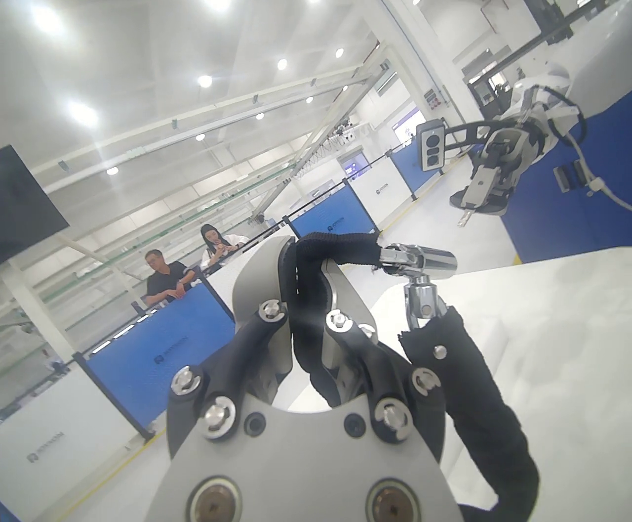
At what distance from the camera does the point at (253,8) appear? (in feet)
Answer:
Roughly 9.9 ft from the viewpoint.
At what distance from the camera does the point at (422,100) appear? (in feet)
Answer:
Roughly 14.1 ft from the viewpoint.
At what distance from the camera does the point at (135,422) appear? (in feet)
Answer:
Roughly 7.9 ft from the viewpoint.
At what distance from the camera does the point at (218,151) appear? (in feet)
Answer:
Roughly 17.4 ft from the viewpoint.
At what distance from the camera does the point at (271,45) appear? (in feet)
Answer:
Roughly 12.1 ft from the viewpoint.
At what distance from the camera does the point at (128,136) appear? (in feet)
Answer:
Roughly 11.2 ft from the viewpoint.
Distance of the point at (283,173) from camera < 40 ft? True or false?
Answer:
True
